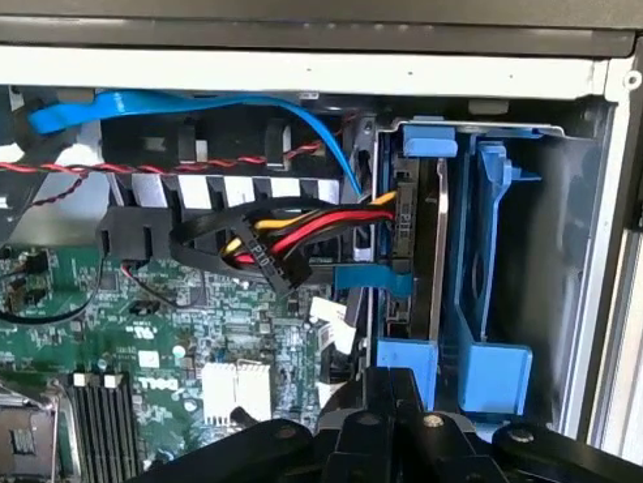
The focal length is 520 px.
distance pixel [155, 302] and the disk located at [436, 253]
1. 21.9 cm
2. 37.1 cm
1.
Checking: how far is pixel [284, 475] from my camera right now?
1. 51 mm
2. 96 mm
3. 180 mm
2.
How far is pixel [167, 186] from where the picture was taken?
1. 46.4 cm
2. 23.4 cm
2.
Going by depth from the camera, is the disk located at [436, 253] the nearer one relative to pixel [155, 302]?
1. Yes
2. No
1.
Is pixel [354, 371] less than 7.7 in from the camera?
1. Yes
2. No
2.
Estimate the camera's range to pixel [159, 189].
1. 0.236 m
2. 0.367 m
1.
